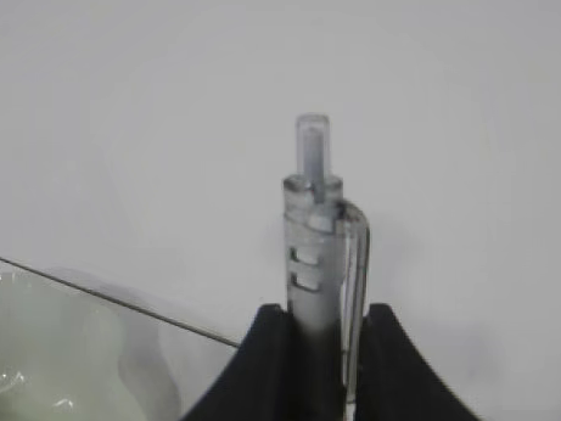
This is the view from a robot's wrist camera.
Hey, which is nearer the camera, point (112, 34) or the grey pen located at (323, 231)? The grey pen located at (323, 231)
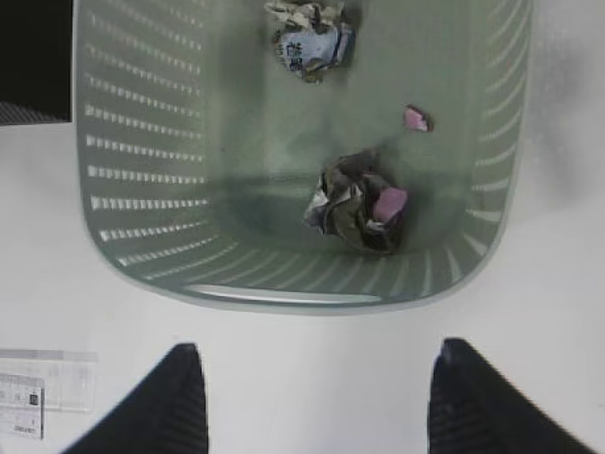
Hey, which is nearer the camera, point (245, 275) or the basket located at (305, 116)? Point (245, 275)
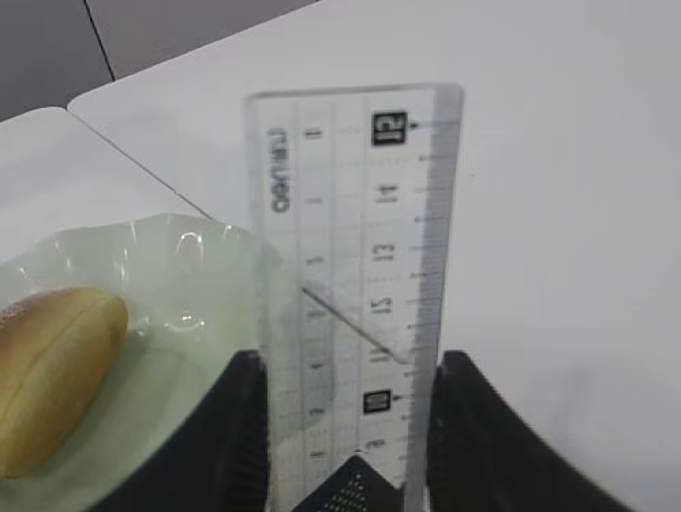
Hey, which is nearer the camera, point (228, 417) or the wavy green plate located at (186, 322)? Point (228, 417)
